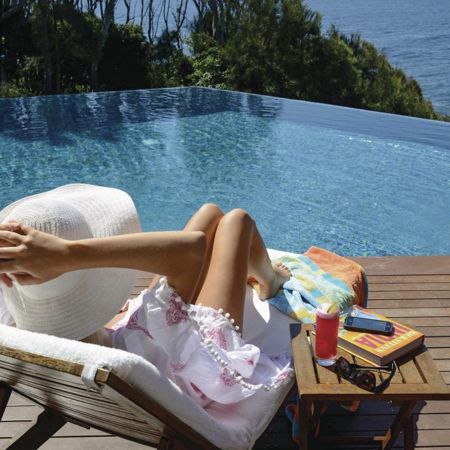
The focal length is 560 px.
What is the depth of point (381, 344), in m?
1.593
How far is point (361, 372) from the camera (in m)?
1.471
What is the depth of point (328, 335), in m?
1.534
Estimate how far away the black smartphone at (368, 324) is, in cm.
165.5
